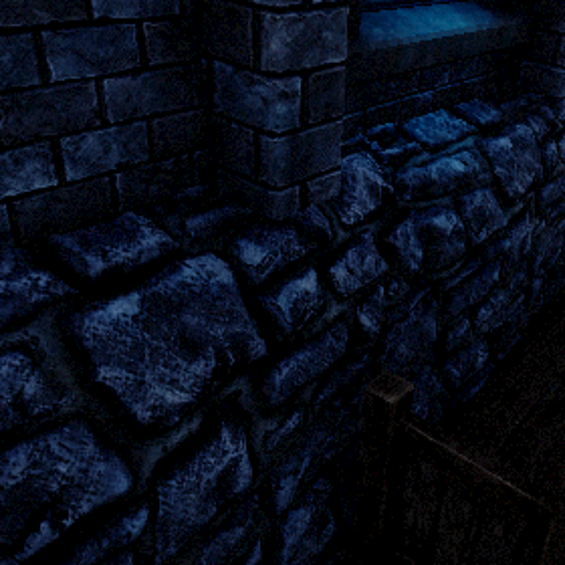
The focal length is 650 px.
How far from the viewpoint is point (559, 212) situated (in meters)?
4.95

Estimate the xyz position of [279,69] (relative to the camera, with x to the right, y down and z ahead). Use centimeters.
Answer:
(1, -83, 251)

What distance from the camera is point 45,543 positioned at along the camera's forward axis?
7.35 feet

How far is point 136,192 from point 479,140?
2373 millimetres

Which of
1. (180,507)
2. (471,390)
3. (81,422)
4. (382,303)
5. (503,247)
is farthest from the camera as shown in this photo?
(471,390)

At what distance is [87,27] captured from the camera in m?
2.42

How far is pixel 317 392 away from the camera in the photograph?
3113 millimetres

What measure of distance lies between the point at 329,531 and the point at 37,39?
261cm

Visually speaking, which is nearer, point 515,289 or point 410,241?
point 410,241

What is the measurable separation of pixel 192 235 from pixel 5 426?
38.5 inches

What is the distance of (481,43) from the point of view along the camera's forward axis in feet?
13.0

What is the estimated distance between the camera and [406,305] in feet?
11.5

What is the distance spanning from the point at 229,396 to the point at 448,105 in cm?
265

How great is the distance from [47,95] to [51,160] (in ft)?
0.77

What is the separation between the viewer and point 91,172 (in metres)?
2.67

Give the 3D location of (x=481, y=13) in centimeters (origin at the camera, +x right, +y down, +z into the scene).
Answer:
(133, -181, 402)

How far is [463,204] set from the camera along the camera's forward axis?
151 inches

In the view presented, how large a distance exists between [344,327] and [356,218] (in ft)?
1.86

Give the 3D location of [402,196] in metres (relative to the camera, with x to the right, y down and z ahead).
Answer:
(0.71, -0.50, 3.63)

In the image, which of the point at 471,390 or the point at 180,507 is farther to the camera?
the point at 471,390

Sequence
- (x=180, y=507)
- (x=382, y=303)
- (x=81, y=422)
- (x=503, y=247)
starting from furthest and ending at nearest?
(x=503, y=247) → (x=382, y=303) → (x=180, y=507) → (x=81, y=422)

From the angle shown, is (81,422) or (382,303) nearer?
(81,422)

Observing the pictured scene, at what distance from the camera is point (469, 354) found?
430cm
